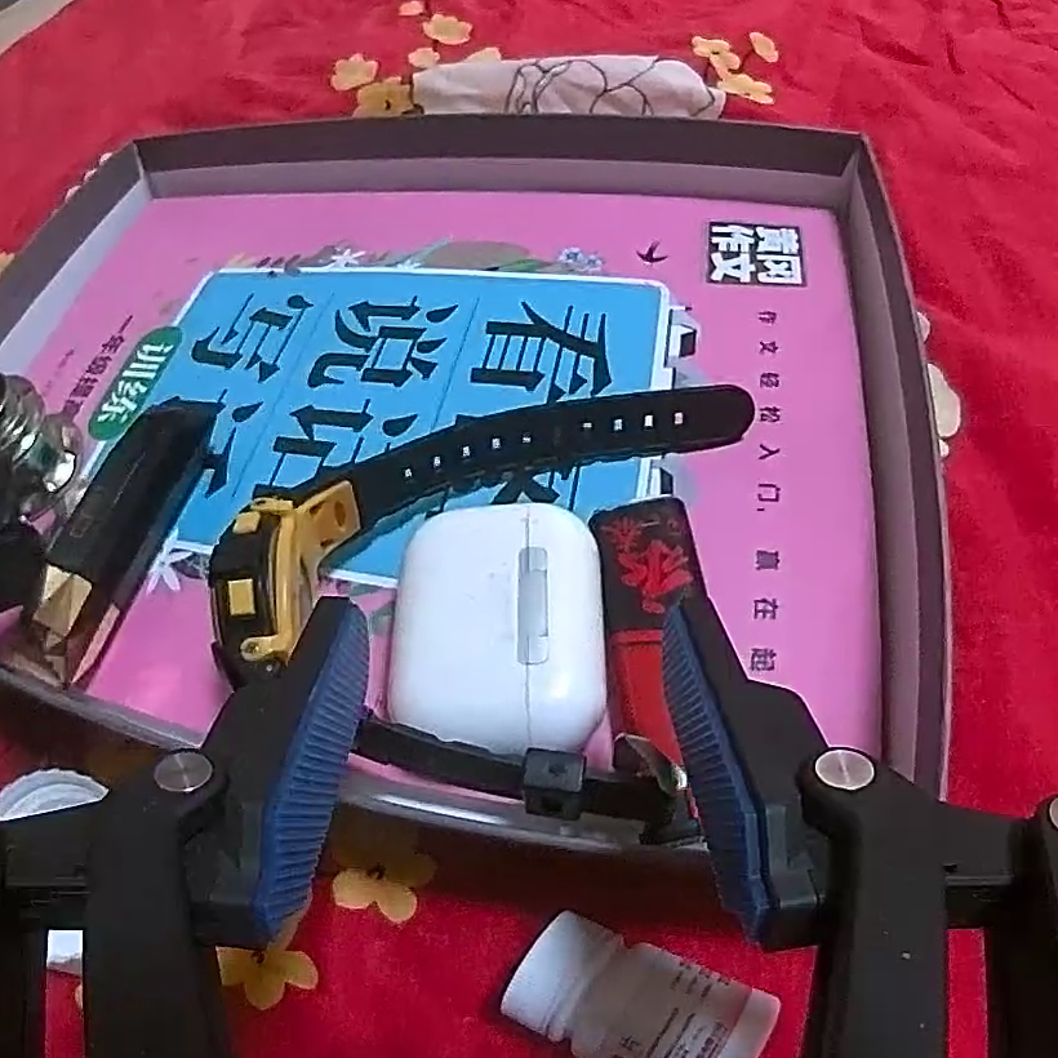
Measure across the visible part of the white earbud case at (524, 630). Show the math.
True size ≈ 4.3 cm
Edge pixels: (390, 630), (603, 630)
Size in the image = 603 - 390 = 213 px
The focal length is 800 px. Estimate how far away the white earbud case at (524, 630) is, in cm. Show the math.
Distance = focal length * true size / size in the image = 800 * 4.3 / 213 = 16.2 cm
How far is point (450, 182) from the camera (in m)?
0.292
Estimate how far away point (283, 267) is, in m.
0.276
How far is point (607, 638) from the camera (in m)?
0.160
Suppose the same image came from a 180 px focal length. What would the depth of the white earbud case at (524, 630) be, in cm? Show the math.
Distance = focal length * true size / size in the image = 180 * 4.3 / 213 = 3.6 cm
